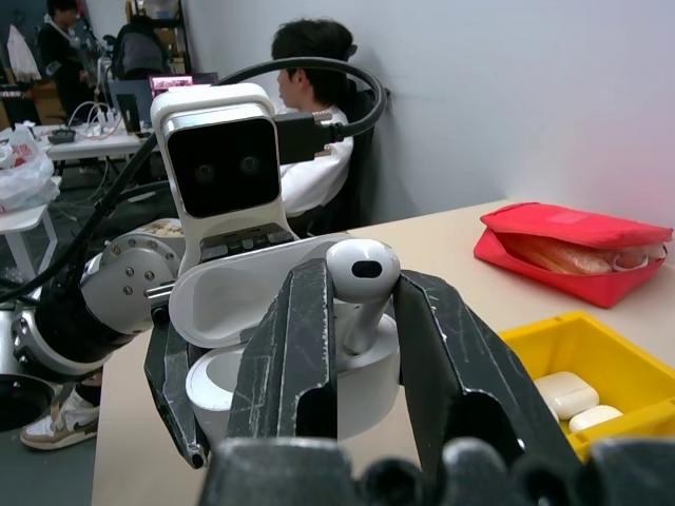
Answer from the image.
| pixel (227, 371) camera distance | 0.118 meters |
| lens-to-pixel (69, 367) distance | 0.264 meters |
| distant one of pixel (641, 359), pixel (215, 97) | pixel (641, 359) |
